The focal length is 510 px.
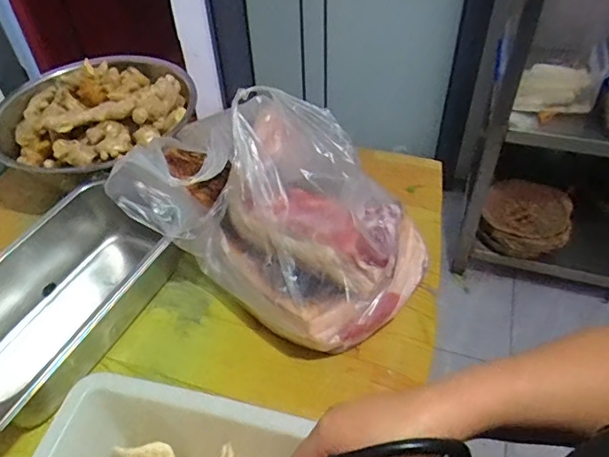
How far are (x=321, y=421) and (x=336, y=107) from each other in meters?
1.764

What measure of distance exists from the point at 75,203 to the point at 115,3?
1.515 meters

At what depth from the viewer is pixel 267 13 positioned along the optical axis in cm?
155.7

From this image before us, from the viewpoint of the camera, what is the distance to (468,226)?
1.627 m

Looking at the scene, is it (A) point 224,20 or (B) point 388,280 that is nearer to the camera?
(B) point 388,280

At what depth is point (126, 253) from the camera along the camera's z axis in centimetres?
72.8

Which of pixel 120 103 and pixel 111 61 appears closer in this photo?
pixel 120 103

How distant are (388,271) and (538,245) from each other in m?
1.071

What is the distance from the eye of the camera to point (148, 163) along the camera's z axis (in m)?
0.554

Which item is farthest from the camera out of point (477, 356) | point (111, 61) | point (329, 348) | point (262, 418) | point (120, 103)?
point (477, 356)

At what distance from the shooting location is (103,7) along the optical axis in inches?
76.25

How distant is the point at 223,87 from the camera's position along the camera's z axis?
5.793 ft

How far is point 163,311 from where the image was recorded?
0.652 m

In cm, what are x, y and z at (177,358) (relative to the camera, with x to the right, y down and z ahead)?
(-15.0, 15.3, 60.3)

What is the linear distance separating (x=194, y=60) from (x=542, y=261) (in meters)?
1.285

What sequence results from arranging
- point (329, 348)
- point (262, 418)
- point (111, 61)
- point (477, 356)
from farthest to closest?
point (477, 356) > point (111, 61) > point (329, 348) > point (262, 418)

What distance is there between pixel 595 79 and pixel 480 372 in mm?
1160

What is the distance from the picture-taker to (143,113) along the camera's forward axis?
0.733 metres

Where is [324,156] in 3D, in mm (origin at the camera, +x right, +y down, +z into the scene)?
(22, -83, 590)

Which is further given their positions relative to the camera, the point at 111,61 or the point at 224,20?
the point at 224,20

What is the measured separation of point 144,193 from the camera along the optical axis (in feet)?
2.014

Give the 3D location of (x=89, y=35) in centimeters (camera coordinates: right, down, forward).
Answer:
(-91.0, -81.6, 209.3)

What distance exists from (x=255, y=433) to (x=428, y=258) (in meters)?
0.346
